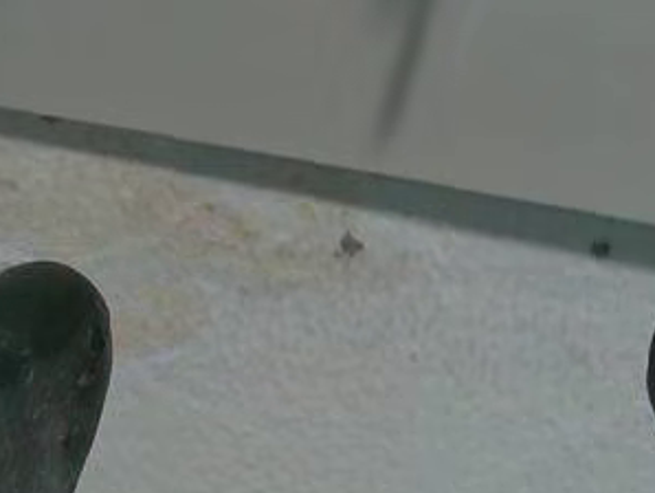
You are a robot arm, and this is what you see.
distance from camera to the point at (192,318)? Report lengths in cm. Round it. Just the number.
20

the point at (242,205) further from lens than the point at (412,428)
No

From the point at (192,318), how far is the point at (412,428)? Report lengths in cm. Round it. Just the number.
6

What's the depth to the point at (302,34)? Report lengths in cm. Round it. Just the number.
16

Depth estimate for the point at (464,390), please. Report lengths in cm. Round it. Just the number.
20

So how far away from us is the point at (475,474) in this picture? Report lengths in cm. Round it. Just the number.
21

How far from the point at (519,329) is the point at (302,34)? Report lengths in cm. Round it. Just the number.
8

